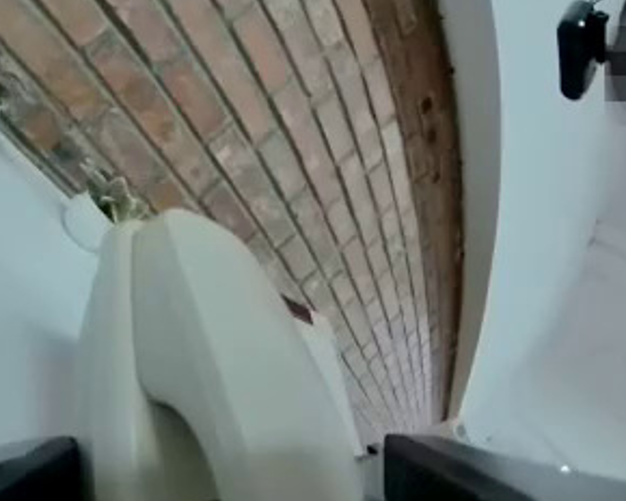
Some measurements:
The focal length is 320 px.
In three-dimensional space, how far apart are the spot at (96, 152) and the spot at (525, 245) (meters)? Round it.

1.14 meters.

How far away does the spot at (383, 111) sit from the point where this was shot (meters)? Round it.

0.60 meters.

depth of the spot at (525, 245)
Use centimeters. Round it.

99 centimeters.

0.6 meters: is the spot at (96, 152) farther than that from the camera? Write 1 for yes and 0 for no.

0

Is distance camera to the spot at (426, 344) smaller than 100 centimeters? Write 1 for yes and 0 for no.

0

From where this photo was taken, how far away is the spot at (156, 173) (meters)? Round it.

0.40 meters.

